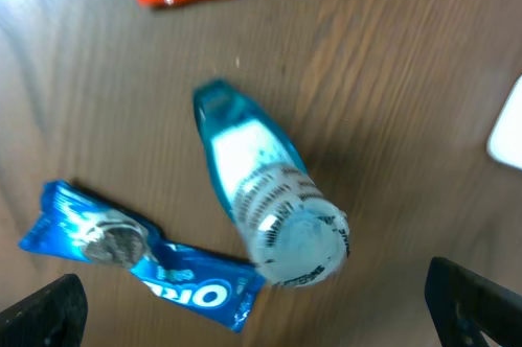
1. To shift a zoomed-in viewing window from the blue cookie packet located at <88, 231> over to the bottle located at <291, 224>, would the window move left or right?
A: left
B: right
B
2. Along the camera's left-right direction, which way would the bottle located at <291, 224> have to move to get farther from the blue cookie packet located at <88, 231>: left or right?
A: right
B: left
A
